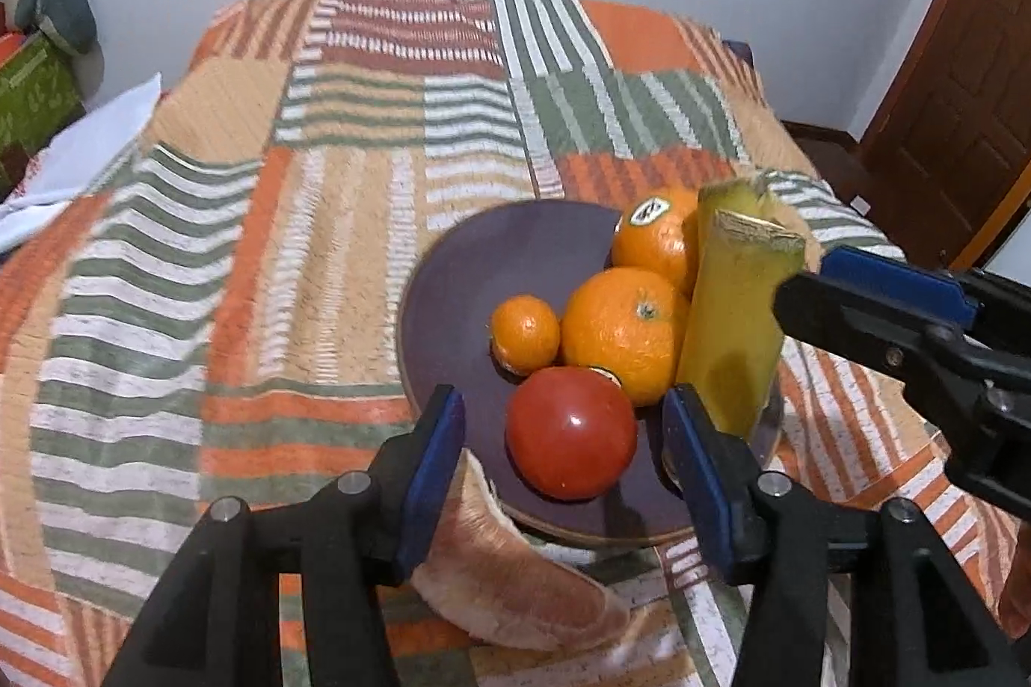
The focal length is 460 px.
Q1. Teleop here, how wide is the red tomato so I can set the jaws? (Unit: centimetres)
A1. 4.6cm

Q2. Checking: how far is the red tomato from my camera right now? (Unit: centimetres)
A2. 14.8cm

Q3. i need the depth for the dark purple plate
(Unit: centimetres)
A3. 25.1cm

